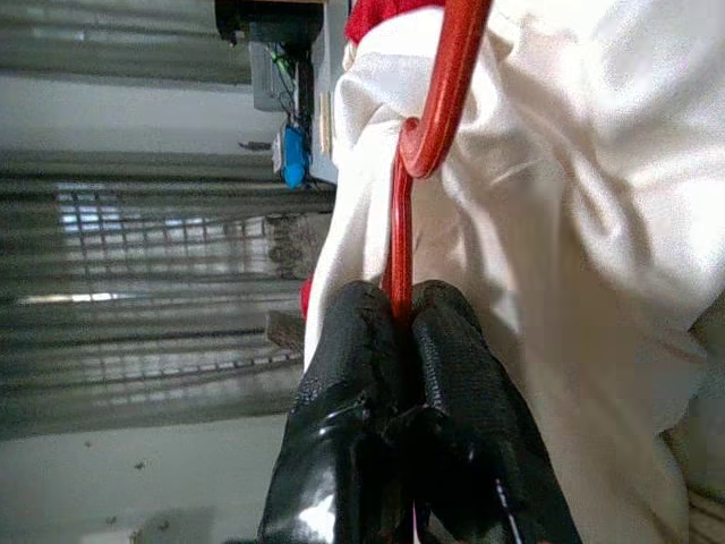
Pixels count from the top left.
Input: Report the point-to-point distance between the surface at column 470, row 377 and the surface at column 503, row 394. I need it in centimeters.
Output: My estimate is 0.5 centimetres.
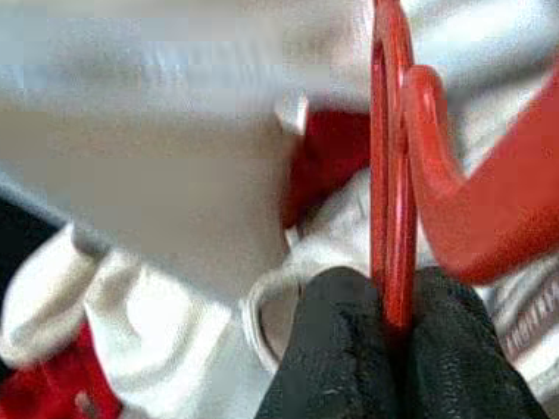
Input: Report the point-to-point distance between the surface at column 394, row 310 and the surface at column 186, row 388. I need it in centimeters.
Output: My estimate is 38.7 centimetres.
